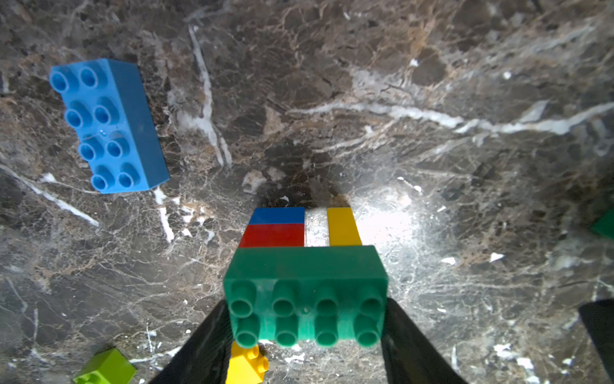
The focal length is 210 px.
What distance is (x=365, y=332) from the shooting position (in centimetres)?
8.5

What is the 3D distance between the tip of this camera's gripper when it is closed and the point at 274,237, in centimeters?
3.2

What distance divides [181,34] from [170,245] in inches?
5.05

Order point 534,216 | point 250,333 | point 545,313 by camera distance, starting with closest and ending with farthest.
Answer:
point 250,333
point 534,216
point 545,313

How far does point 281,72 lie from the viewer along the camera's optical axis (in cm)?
11.6

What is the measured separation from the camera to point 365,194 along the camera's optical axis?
134 mm

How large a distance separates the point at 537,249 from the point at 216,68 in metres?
0.220

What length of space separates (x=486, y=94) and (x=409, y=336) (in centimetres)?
11.6

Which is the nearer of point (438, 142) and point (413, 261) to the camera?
point (438, 142)

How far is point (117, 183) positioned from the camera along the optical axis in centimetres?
12.3

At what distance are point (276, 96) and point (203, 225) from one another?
3.75 inches

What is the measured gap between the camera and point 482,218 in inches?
5.21

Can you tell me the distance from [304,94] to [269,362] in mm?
207

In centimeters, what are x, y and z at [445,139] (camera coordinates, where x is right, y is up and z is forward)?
(8.1, 2.4, 12.0)

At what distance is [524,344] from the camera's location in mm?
160

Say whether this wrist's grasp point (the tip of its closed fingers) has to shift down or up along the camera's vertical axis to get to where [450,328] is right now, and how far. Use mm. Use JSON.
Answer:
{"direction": "down", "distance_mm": 49}

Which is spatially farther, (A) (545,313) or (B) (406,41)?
(A) (545,313)

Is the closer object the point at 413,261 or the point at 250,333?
the point at 250,333

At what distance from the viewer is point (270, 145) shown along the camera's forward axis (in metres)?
0.129

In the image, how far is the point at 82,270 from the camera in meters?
0.173

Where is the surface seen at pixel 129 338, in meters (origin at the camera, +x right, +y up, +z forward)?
(-0.156, -0.130, 0.195)

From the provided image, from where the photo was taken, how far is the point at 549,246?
0.442 feet

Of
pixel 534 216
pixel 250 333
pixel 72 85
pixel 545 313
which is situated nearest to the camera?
pixel 250 333

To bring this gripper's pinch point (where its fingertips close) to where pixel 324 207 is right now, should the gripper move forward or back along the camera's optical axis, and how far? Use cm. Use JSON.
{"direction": "forward", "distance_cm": 4.4}

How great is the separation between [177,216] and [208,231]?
23mm

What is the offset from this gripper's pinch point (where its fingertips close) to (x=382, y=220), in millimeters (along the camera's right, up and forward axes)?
(52, 30, 43)

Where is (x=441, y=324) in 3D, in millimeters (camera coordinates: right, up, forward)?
(105, -96, 161)
